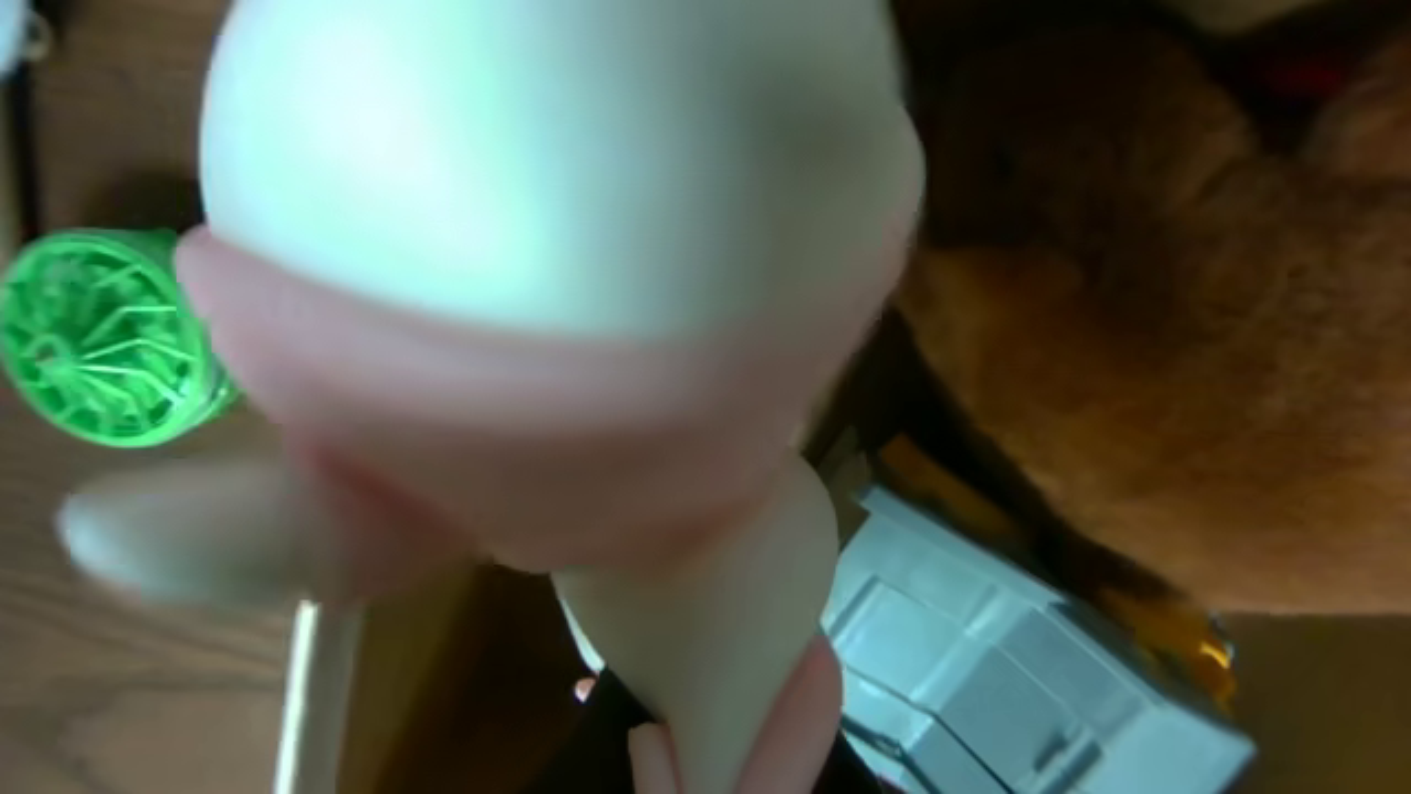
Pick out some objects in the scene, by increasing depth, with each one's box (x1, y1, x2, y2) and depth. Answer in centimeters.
1. brown plush toy: [897, 29, 1411, 613]; 9.8 cm
2. gray plastic toy: [825, 487, 1254, 794]; 12.1 cm
3. green plastic cylinder: [0, 229, 238, 448]; 16.1 cm

